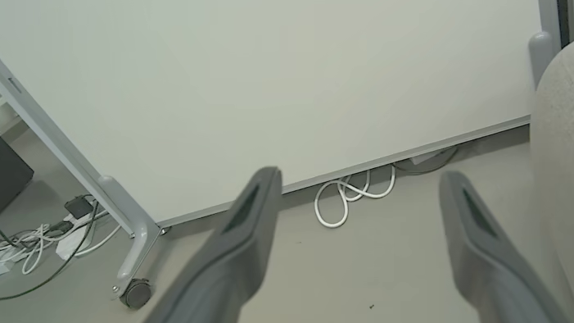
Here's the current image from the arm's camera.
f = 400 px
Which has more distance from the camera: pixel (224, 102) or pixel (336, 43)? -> Pixel (224, 102) is more distant.
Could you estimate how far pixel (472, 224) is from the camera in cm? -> The camera is 7.9 cm from pixel (472, 224).
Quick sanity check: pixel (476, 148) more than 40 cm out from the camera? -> Yes.
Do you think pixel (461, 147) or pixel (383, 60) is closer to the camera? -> Pixel (383, 60) sits closer.
